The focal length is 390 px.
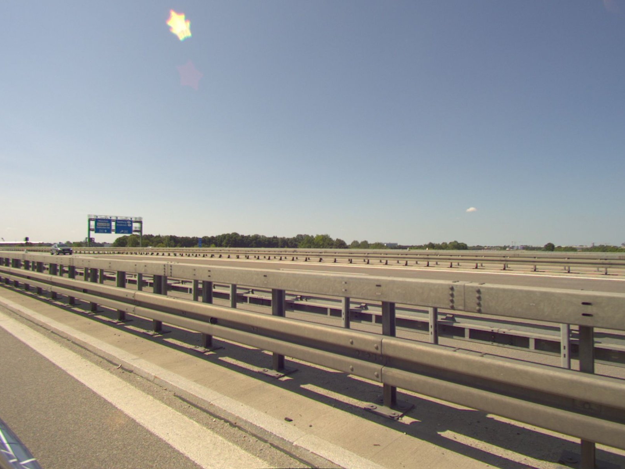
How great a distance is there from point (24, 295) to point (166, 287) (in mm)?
4443

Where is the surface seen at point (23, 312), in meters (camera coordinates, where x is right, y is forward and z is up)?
(-5.71, 7.60, -1.51)

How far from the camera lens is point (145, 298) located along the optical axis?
12.2 meters

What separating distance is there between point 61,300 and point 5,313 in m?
1.28

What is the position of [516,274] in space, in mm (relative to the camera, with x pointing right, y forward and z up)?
(9280, 17936, -1771)

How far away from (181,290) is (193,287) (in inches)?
37.5

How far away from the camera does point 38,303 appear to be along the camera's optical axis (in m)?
8.77

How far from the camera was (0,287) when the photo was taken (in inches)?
476

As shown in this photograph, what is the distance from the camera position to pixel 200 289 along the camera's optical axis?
8.13 metres

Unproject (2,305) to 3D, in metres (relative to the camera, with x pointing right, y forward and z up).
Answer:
(-7.14, 8.83, -1.59)

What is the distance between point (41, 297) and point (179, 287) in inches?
159

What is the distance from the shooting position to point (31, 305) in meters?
8.58

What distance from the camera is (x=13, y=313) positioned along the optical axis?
26.0ft

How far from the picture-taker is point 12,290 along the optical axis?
11340mm

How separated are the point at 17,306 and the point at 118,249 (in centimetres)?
5177

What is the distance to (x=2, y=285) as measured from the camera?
1267cm

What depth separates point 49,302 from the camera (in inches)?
354
